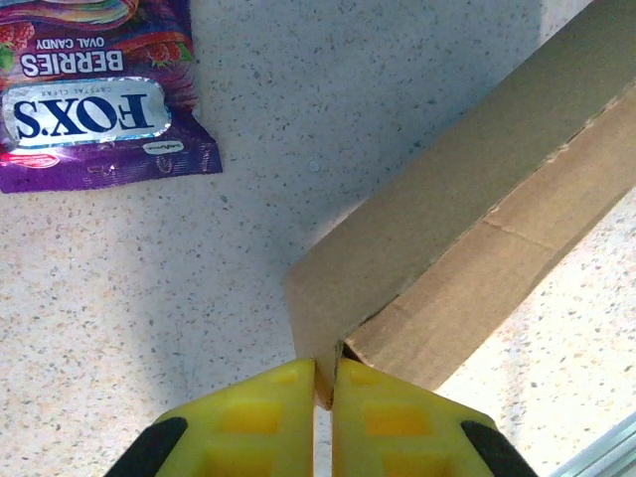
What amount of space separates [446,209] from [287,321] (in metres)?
0.171

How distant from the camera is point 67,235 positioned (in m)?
0.250

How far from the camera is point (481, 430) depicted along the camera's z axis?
0.060m

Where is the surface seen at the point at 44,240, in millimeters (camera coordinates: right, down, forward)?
(-178, 2, 249)

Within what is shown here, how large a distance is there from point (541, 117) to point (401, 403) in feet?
0.383

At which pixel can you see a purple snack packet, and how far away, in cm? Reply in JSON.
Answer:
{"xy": [94, 99], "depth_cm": 21.3}

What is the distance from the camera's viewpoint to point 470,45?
10.50 inches

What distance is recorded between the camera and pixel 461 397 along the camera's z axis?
0.273m

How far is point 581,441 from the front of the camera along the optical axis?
0.926 feet

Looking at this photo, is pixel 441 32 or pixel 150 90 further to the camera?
pixel 441 32

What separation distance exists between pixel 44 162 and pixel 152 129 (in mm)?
69

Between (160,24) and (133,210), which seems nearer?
(160,24)

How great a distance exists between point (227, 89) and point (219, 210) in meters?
0.080

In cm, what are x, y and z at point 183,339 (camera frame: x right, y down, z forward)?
(-9.0, 6.8, 25.8)

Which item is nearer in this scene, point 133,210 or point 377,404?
point 377,404

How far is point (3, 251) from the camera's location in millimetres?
247

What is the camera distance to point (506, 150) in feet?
0.419

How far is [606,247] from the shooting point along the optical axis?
0.915 feet
